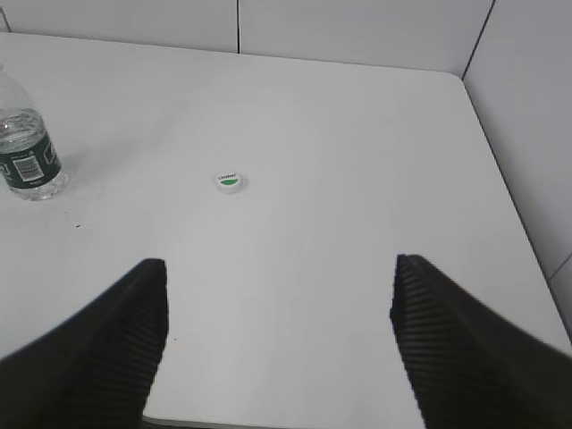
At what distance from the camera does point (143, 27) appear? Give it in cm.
About 73 cm.
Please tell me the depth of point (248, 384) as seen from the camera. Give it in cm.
About 38 cm.
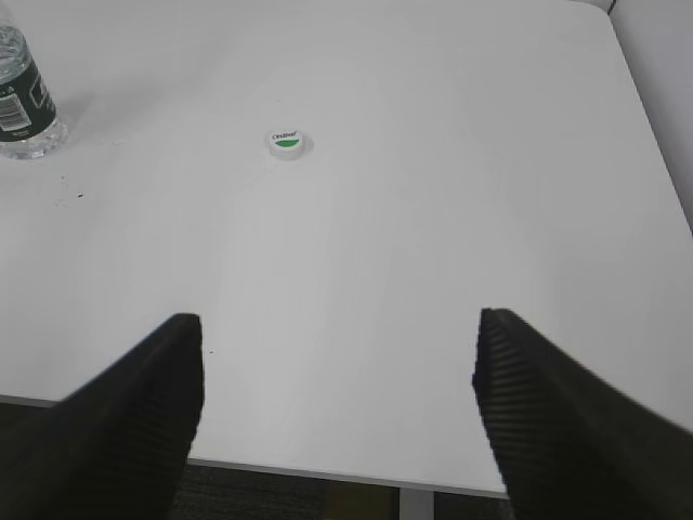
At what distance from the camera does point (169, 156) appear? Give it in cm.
About 46 cm.
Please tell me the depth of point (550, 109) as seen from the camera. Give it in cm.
About 53 cm.
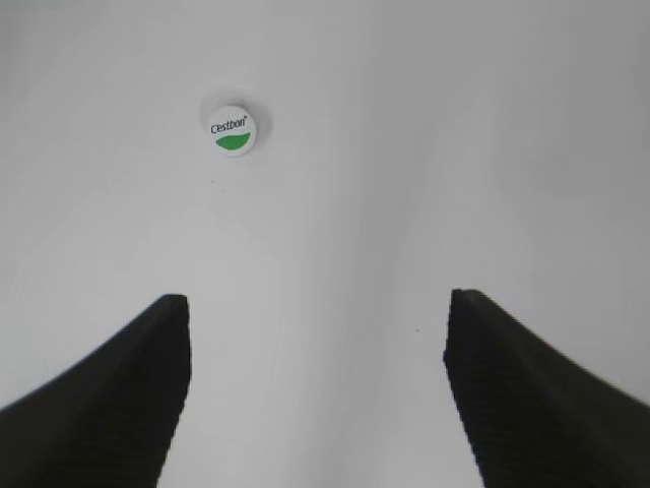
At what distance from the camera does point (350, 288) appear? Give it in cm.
About 33 cm.
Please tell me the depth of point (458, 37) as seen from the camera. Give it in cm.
About 31 cm.
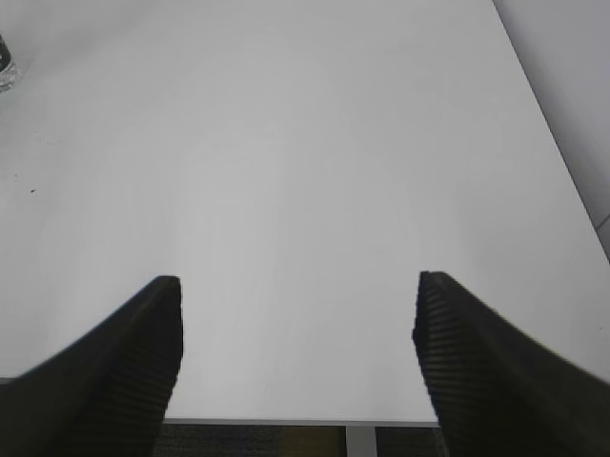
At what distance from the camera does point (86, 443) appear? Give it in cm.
About 7 cm.
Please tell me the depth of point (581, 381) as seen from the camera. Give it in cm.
About 7 cm.
